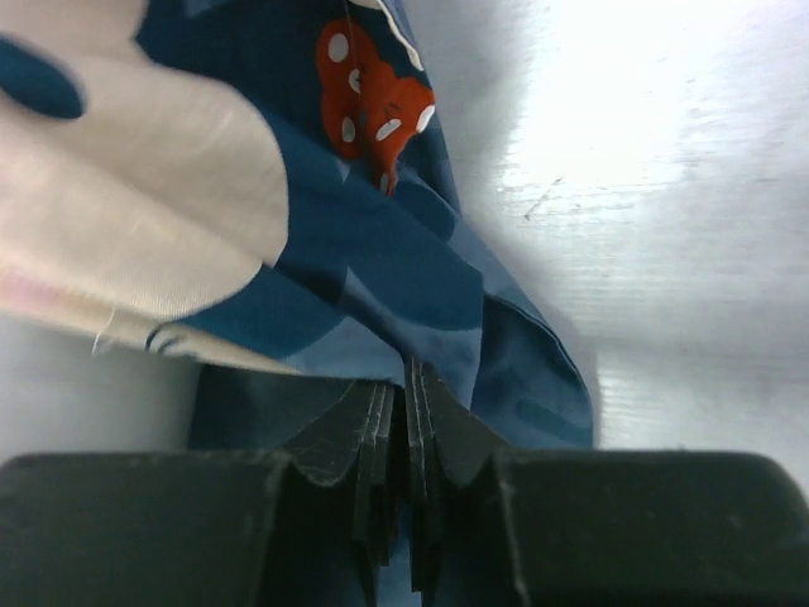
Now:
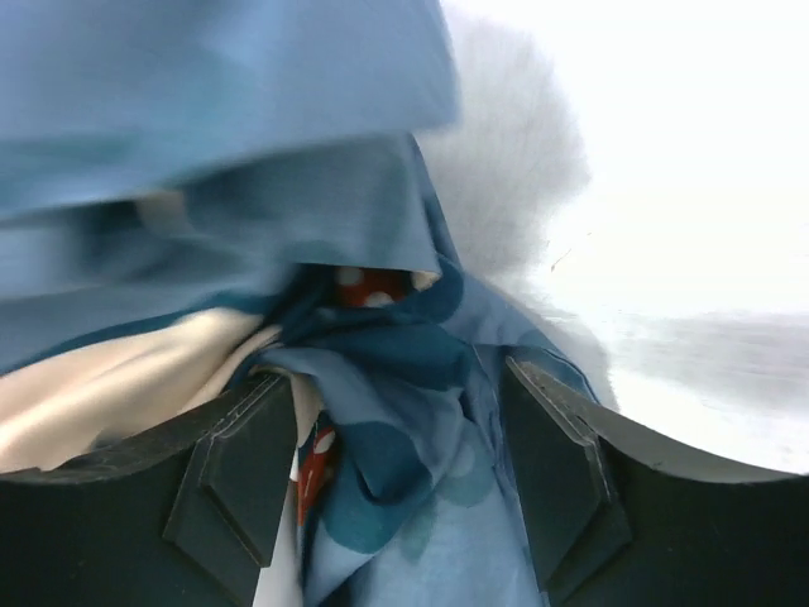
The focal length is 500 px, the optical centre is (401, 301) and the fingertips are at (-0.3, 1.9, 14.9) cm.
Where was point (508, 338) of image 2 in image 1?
[487, 287]
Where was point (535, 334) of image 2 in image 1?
[515, 292]
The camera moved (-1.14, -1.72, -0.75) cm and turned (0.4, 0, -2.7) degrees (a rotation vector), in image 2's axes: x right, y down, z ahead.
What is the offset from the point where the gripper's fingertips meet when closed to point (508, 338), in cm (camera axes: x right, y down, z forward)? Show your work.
In image 1: (487, 287)
Lens distortion: small
With the camera's turn undone = (487, 287) rotated by (-0.4, 0, 2.7) degrees = (487, 295)
Shift in y = 295 - 338 = -43 px
Pixels from centre = 295 - 301 = -6 px
Depth = (focal length × move down - pixels from centre × move ahead) / shift = (500 × (-1.72) - (-6) × (-0.75)) / (-43) = (-860 - 4.5) / (-43) = -864.5 / (-43) = 20.1 cm
Right of the camera = (x - centre x) × depth / focal length = (508 - 401) × 20.1 / 500 = 4.3 cm
Down from the camera = (y - centre y) × depth / focal length = (338 - 301) × 20.1 / 500 = 1.5 cm
From the fingertips = (right, down, depth) - fingertips = (4.3, 1.5, 20.1) - (-0.3, 1.9, 14.9) = (4.6, -0.4, 5.2) cm
Would the fingertips close on that exact spot? no
